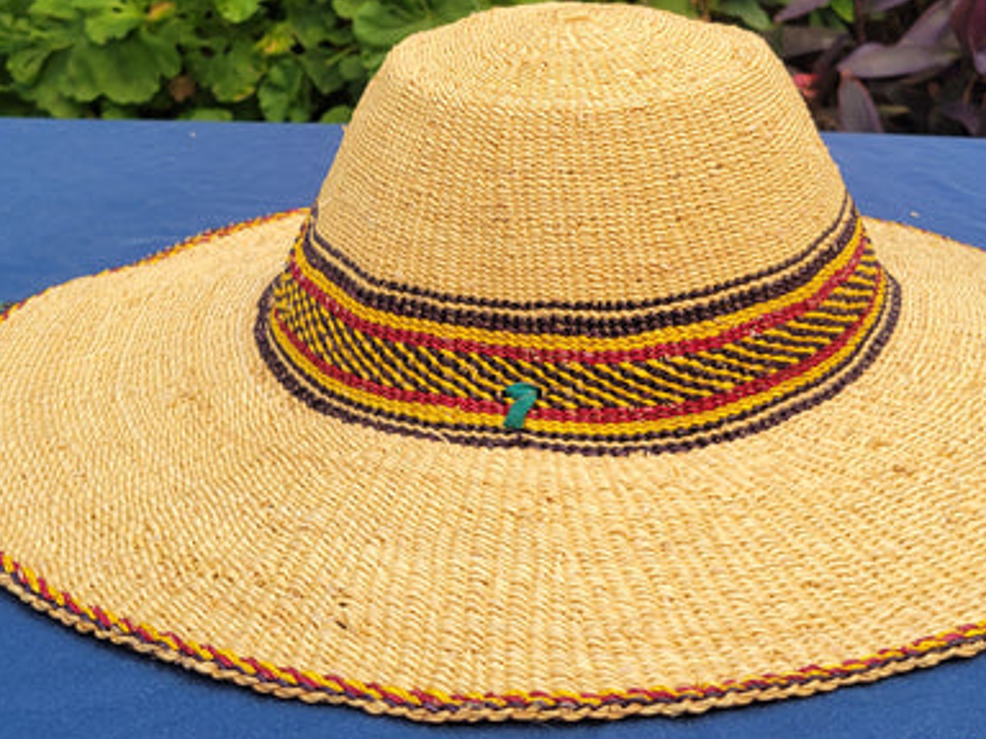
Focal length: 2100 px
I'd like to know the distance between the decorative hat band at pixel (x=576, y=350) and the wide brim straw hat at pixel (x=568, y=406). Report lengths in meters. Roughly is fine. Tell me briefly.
They're about 0.02 m apart.

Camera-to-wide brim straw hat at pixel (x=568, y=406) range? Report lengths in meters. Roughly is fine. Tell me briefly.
Maybe 0.65 m.

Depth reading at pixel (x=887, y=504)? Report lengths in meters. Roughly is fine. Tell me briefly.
The camera is 0.63 m from pixel (x=887, y=504).

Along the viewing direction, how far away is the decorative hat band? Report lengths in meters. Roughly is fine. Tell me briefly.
It's 0.64 m away.

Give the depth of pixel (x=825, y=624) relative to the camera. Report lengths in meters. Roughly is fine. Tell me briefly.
Around 0.60 m.

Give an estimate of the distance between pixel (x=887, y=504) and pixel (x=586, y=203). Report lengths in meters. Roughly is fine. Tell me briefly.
Roughly 0.13 m in a straight line.

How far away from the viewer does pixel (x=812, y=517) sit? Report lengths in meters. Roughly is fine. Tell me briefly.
0.63 m.

